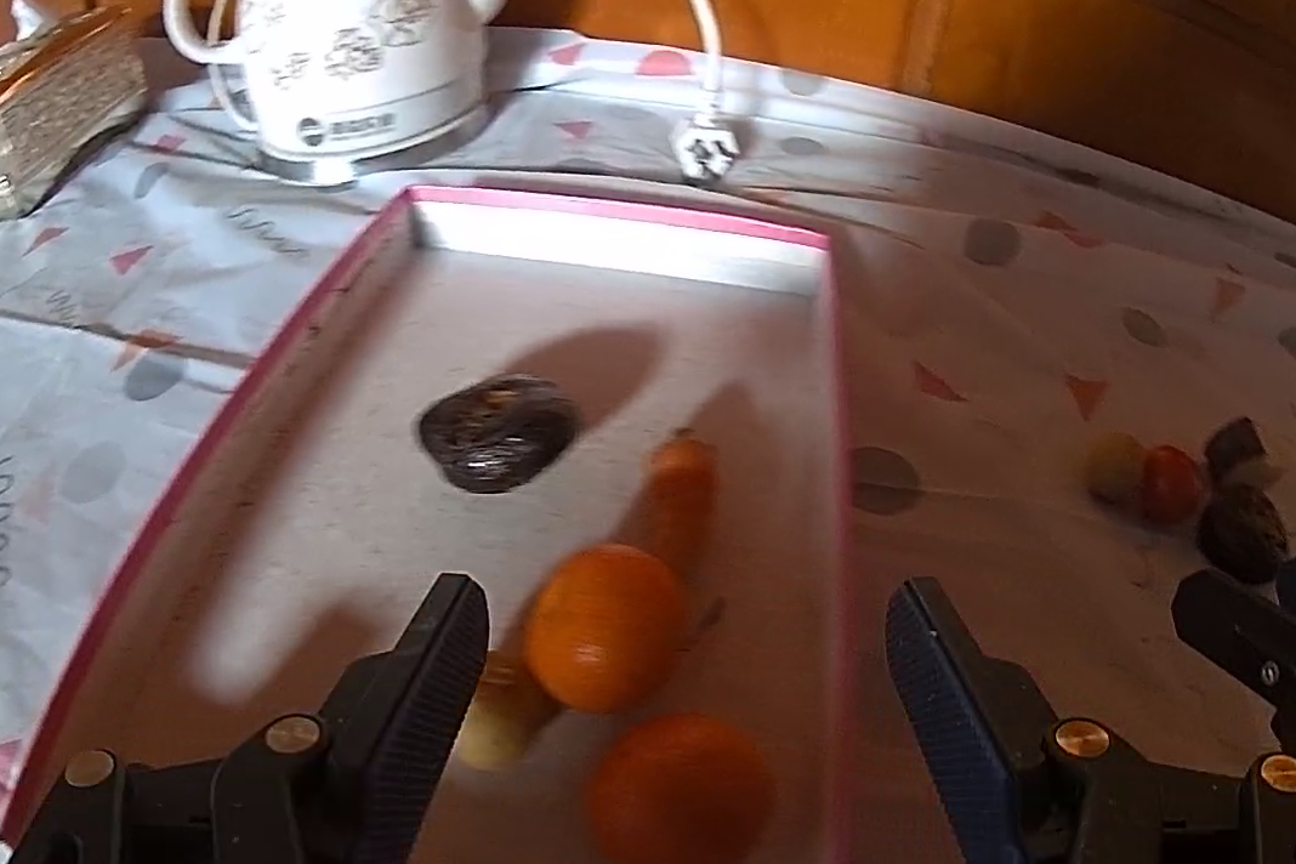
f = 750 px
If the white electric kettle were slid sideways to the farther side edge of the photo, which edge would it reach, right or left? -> right
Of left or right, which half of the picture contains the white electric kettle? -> left
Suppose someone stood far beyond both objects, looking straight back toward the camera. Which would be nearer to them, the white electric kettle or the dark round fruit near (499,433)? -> the white electric kettle
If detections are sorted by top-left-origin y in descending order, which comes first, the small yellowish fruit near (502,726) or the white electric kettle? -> the small yellowish fruit
